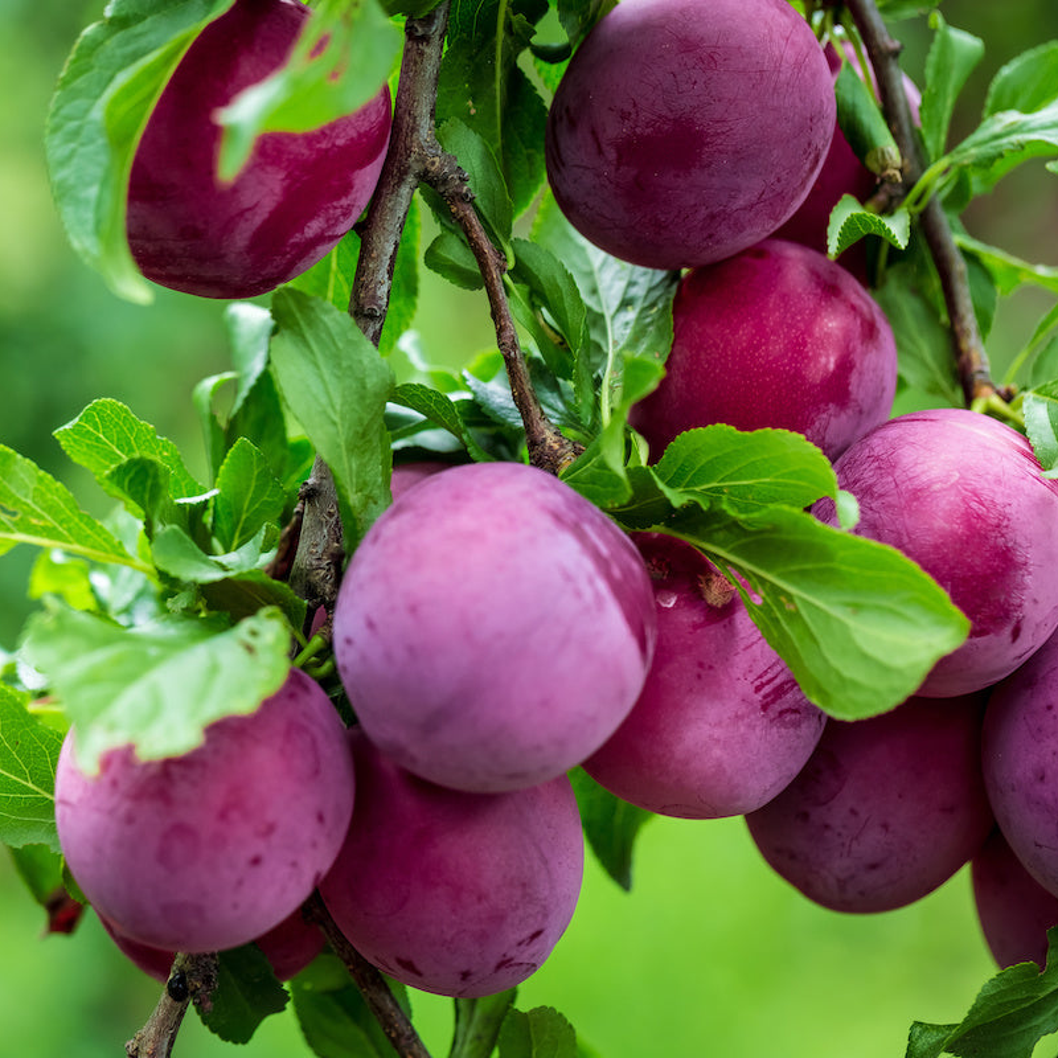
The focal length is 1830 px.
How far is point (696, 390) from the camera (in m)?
0.312
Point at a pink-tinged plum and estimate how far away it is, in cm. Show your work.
Position in the image: (495, 628)
Endpoints: (441, 784), (545, 474)
Size in the image = √((545 - 441)² + (784 - 474)²) = 327 px
Real size ≈ 4.3 cm
Depth = focal length × real size / size in the image = 1830 × 4.3 / 327 = 24.1 cm
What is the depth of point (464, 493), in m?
0.248
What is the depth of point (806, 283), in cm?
31.6
